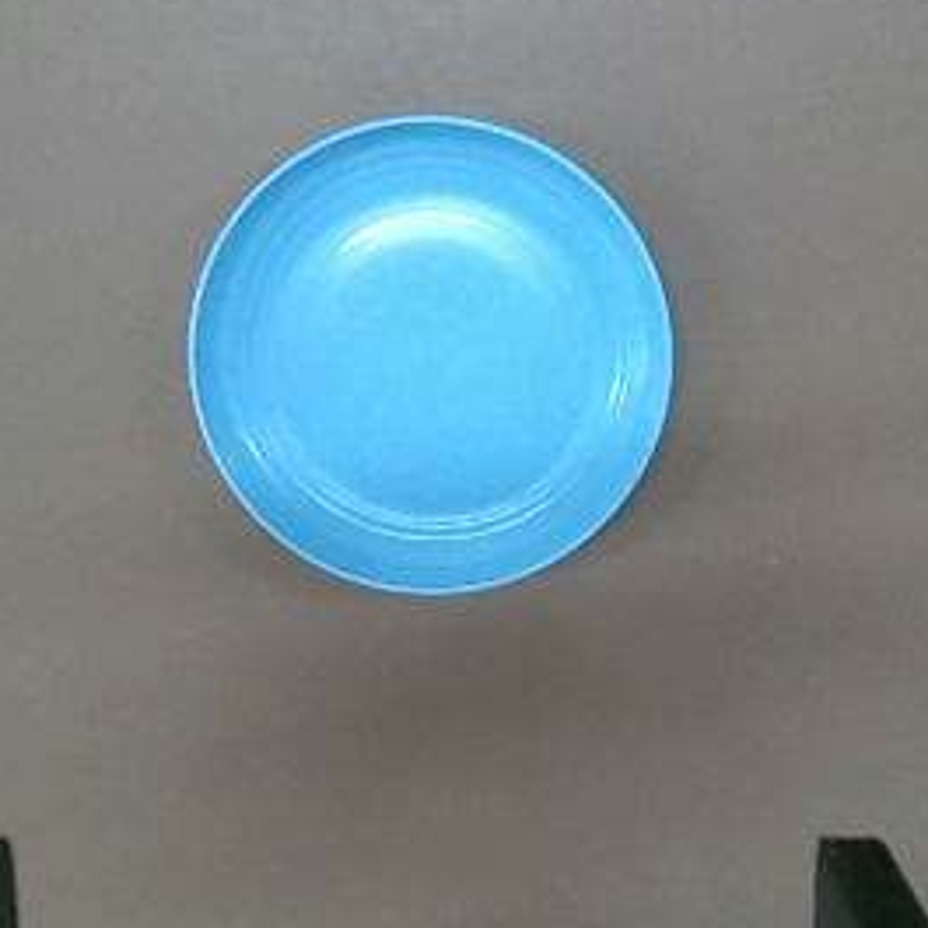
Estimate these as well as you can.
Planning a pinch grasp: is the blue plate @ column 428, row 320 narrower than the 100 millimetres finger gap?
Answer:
no
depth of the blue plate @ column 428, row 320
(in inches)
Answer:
22.5 inches
